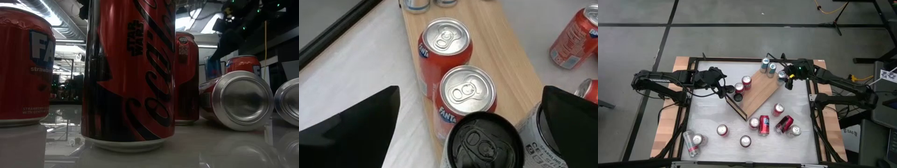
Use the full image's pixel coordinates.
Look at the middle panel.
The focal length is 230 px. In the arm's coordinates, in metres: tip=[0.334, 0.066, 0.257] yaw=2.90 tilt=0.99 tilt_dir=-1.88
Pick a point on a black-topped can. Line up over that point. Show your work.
Black-topped can: at (483, 145)
Where the gripper would land: (454, 135)
Offset right in the image ≈ 0.020 m
Offset up in the image ≈ -0.006 m
Image right, in the arm's axes = (cos(yaw), sin(yaw)) = (cos(2.90), sin(2.90)) = (-0.971, 0.239)
Image up, in the arm's axes = (-sin(yaw), cos(yaw)) = (-0.239, -0.971)
Move = offset right × image right + offset up × image up = 0.020 × (-0.971, 0.239) + (-0.006) × (-0.239, -0.971) = (-0.018, 0.011) m
New position = tip + move = (0.334, 0.066) + (-0.018, 0.011) = (0.316, 0.077) m
Length of the move = √((-0.018)² + 0.011²) = 0.021 m
Lined up already (within 0.02 m)? 0.021 ≥ 0.02, so no
